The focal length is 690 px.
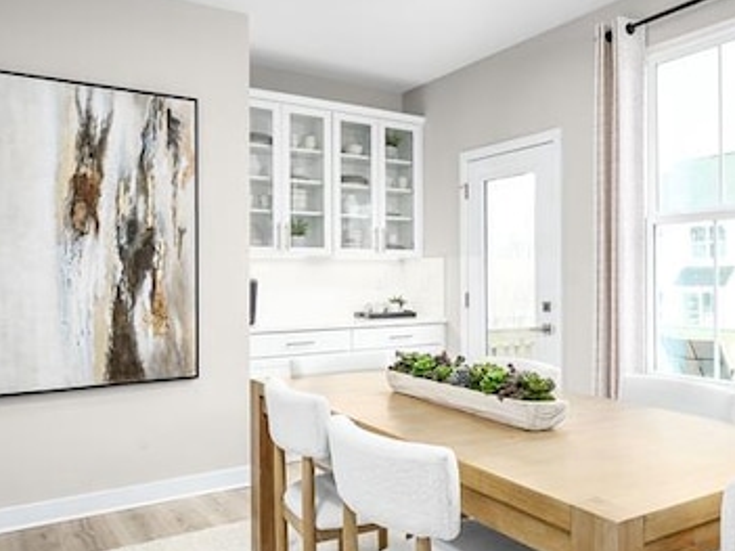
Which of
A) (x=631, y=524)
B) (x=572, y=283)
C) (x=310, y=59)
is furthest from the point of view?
(x=310, y=59)

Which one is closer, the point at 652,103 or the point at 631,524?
the point at 631,524

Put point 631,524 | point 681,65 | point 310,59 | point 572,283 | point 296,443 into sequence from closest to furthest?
1. point 631,524
2. point 296,443
3. point 681,65
4. point 572,283
5. point 310,59

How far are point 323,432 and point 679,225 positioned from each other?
2.24 meters

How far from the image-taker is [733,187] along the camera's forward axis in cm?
306

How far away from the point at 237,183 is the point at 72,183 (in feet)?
2.72

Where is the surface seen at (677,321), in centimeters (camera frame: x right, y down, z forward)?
(159, 24, 337)

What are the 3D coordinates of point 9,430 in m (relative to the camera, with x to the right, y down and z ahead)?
(-1.65, 0.73, 3.58)

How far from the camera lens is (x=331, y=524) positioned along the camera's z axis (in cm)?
230

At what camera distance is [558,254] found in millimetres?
4064

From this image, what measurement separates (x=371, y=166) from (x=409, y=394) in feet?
9.99

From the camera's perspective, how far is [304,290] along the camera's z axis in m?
5.24

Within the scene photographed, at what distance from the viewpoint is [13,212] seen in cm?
355

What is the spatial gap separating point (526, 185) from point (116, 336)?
2.50m

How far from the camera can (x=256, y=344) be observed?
4.45m

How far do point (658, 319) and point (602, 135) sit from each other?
1030mm

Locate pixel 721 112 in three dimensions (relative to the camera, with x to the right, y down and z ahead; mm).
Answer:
(1710, -793, 3129)

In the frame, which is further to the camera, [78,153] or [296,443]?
[78,153]

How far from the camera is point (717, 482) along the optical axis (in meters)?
1.36

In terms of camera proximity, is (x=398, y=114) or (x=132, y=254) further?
(x=398, y=114)

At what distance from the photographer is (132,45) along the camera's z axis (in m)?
3.84

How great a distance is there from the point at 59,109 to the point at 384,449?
2.84 meters

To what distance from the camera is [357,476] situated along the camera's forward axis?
1.63 metres
